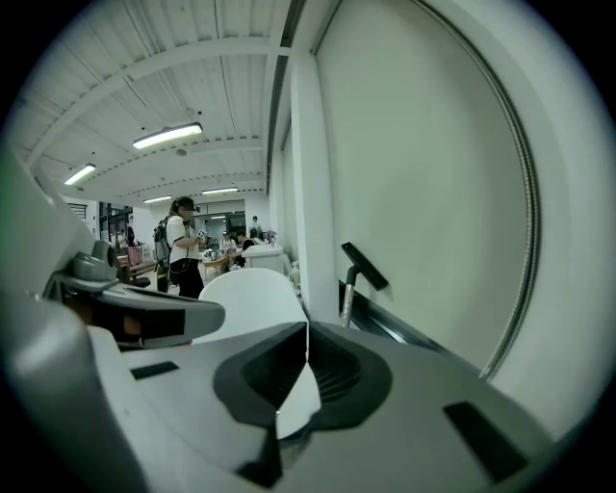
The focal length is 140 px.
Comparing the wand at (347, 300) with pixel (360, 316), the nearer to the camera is the wand at (347, 300).
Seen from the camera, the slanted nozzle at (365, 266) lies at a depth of 51 cm.
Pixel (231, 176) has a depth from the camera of 390 cm.
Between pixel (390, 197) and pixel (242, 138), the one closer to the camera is pixel (390, 197).
